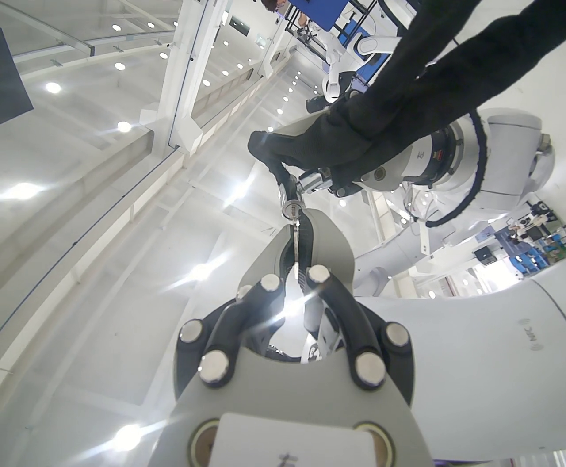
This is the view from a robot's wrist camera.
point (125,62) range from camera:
403 centimetres
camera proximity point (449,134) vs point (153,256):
point (449,134)
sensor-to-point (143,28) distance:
436 centimetres
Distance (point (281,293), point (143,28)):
701 centimetres
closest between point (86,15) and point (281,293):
point (281,293)
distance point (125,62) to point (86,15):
108 centimetres
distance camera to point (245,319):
7 centimetres
